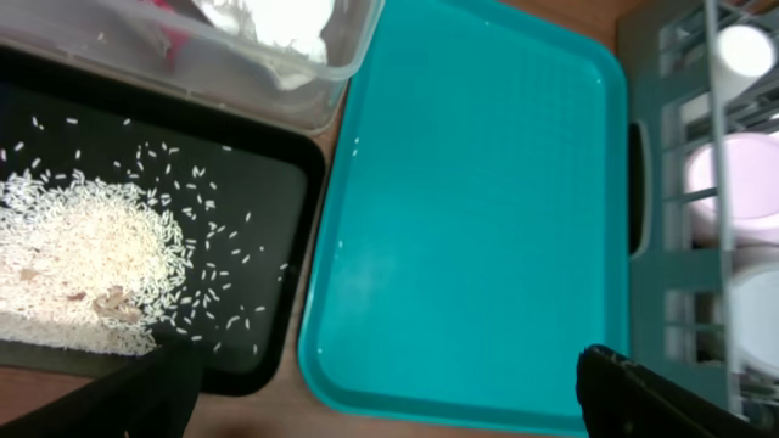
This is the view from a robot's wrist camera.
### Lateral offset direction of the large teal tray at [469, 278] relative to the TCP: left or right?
right

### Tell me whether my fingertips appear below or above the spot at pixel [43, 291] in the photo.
below

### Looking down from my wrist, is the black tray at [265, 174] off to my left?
yes

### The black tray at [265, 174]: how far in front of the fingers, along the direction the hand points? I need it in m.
0.235

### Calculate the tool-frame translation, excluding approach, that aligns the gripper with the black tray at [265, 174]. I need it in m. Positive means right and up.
-0.102, -0.036

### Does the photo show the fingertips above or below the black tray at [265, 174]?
below

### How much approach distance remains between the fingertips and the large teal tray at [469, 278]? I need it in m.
0.227

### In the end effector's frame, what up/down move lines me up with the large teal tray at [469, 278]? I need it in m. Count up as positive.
-0.131

